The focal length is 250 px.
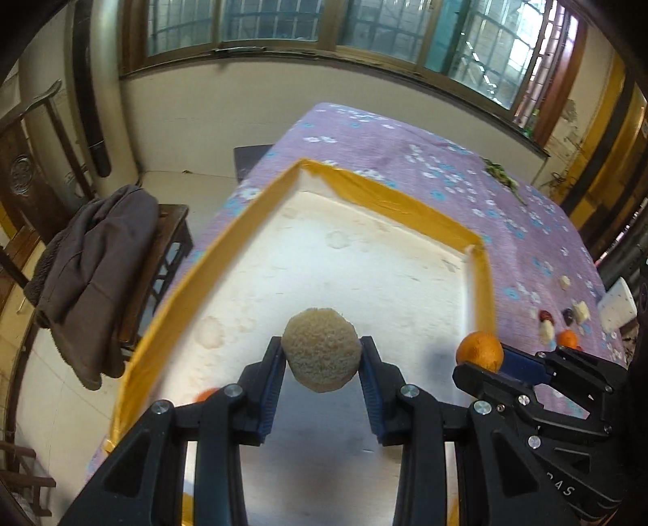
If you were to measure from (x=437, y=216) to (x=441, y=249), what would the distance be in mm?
43

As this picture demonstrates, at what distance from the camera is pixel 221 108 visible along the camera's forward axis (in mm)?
1077

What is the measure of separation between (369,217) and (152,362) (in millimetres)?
249

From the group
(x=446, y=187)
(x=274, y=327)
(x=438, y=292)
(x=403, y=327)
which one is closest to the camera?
(x=274, y=327)

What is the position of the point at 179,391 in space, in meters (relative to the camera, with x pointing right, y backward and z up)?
(-0.094, -0.136, -0.076)

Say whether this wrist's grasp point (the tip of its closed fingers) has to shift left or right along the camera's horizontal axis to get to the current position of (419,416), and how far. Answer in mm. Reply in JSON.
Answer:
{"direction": "right", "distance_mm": 31}

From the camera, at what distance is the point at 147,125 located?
1.130 meters

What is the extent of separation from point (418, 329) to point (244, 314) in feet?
0.475

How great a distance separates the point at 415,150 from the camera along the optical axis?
428 millimetres

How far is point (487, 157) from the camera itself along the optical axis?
1034 mm

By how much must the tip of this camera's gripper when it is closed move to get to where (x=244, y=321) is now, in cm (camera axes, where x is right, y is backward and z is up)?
(-5.5, -4.6, 0.3)

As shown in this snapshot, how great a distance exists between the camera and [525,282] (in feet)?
0.878

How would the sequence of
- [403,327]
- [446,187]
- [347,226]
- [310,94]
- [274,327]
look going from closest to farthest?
[274,327] < [403,327] < [347,226] < [446,187] < [310,94]

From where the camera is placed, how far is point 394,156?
15.43 inches

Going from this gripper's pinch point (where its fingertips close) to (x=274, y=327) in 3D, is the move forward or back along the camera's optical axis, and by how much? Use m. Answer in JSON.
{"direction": "forward", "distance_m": 0.049}

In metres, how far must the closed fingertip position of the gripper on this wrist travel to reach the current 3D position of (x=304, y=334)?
0.029

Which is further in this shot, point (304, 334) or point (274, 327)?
point (274, 327)

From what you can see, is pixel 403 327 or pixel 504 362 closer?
pixel 504 362

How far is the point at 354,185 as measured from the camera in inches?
10.00

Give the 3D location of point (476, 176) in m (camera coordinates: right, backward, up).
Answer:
(0.349, -0.442, 0.228)

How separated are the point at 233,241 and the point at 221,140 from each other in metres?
1.438

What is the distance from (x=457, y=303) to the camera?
22.7 cm

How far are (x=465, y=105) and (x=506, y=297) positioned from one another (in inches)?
47.17

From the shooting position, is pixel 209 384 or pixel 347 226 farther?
pixel 347 226

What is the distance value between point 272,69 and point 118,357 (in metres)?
1.324

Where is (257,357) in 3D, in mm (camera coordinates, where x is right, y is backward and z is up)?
(-43, -163, -55)

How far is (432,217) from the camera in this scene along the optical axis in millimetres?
248
